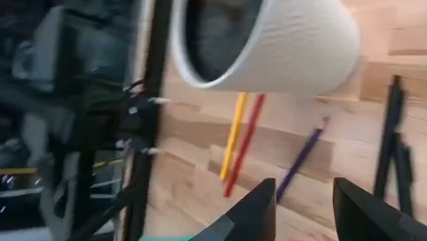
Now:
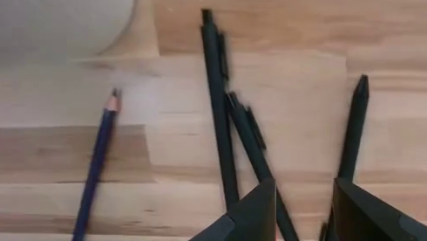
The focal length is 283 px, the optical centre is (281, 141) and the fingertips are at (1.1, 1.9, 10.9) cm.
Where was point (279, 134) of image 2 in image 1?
out of view
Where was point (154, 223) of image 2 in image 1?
[318, 212]
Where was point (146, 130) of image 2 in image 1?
[335, 147]
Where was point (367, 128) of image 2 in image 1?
out of view
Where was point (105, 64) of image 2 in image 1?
[324, 100]
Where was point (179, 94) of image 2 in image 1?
[362, 128]
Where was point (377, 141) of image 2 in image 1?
out of view
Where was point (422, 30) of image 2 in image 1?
out of view
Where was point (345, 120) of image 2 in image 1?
out of view
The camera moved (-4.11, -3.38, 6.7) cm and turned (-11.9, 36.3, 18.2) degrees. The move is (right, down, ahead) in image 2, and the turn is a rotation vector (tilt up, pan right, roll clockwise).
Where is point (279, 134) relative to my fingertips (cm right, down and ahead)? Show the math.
Match in image 1: out of view, so can't triangulate
Depth ≈ 18.7 cm
Right of the camera = (x - centre x) · depth / focal length = (279 - 281) · 18.7 / 283 = -0.1 cm
Down from the camera = (y - centre y) · depth / focal length = (134 - 141) · 18.7 / 283 = -0.5 cm
From the fingertips = (right, down, depth) - fingertips = (-0.1, -0.5, 18.7) - (1.1, 1.9, 10.9) = (-1.2, -2.4, 7.8) cm
Would closing now pinch that exact spot? no
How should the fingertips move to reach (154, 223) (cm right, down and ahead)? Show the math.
Match in image 1: (318, 212)
Lens distortion: small
Corrected for the turn = (318, 212) rotated by (11.9, -36.3, -18.2) degrees = (143, 170)
Disparity in y = 170 - 223 = -53 px
Pixels from centre = 170 - 141 = 29 px
Depth = (focal length · move down - pixels from centre · move ahead) / disparity = (283 · (-3.38) - 29 · 6.7) / (-53) = (-956.54 - 194.3) / (-53) = -1150.84 / (-53) = 21.7 cm
Right of the camera = (x - centre x) · depth / focal length = (154 - 281) · 21.7 / 283 = -9.7 cm
Down from the camera = (y - centre y) · depth / focal length = (223 - 141) · 21.7 / 283 = 6.3 cm
From the fingertips = (right, down, depth) - fingertips = (-9.7, 6.3, 21.7) - (1.1, 1.9, 10.9) = (-10.8, 4.4, 10.8) cm
Would closing now pinch that exact spot? no
